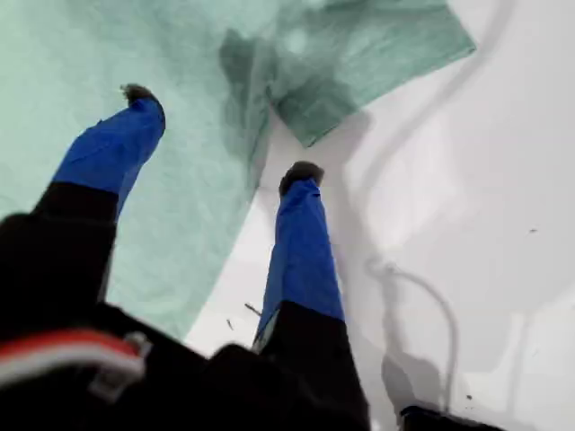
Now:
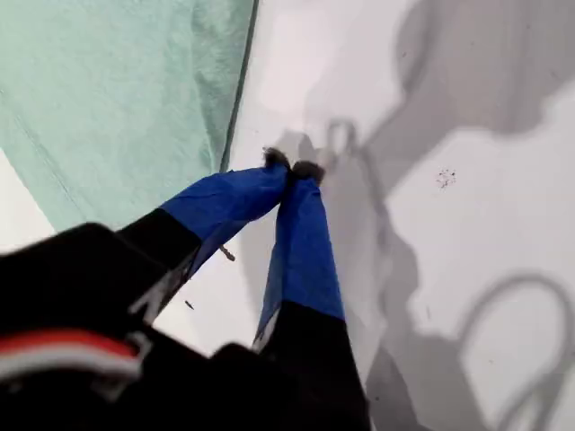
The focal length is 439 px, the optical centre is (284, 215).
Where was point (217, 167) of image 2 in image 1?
[224, 239]
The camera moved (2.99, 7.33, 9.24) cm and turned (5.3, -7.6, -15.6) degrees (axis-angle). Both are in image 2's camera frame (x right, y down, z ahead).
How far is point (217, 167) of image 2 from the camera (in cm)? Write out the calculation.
In image 1: (224, 239)
Lens distortion: small
Without the rotation = (224, 239) rotated by (-5.3, 7.6, 15.6) degrees = (272, 270)
Shift in y = 270 - 167 = 103 px
Pixels from centre = 270 - 215 = 55 px
Depth = (focal length · move down - pixels from centre · move ahead) / shift = (439 · 7.33 - 55 · 9.24) / 103 = (3217.87 - 508.2) / 103 = 2709.67 / 103 = 26.3 cm
